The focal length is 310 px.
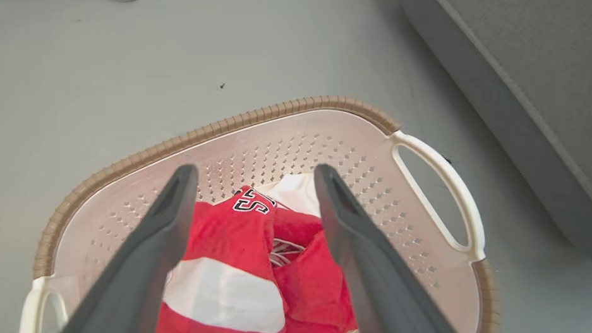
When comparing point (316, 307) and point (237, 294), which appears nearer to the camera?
point (237, 294)

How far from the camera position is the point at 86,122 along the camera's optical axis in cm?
37.3

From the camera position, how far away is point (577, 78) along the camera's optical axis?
0.302 metres

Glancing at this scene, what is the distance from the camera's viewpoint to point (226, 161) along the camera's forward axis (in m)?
0.281

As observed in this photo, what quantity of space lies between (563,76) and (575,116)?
4.1 centimetres

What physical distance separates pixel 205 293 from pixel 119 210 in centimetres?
10.7

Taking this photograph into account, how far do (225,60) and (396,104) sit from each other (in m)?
0.267

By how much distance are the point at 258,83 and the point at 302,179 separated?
0.568 feet

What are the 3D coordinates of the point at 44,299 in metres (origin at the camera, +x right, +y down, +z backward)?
(-0.153, 0.082, -0.174)

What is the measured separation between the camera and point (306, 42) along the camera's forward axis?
493 mm

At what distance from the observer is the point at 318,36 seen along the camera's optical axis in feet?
1.645

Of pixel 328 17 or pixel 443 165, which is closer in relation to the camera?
pixel 443 165

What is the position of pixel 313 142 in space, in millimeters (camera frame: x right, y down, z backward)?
(17, -24, -310)

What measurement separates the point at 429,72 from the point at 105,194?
0.497 metres

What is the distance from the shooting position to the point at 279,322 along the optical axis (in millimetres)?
216

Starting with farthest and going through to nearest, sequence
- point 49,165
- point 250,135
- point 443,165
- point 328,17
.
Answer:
point 328,17, point 49,165, point 250,135, point 443,165

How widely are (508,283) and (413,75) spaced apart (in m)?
0.317

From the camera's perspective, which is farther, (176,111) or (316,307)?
(176,111)

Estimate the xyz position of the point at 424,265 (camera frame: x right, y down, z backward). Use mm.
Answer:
(111, 85, -282)

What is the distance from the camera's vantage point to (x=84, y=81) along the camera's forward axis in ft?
1.291

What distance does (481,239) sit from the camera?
0.234 m

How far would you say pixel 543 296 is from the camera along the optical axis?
405mm

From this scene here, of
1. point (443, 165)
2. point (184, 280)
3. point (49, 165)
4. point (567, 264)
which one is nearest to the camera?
point (184, 280)
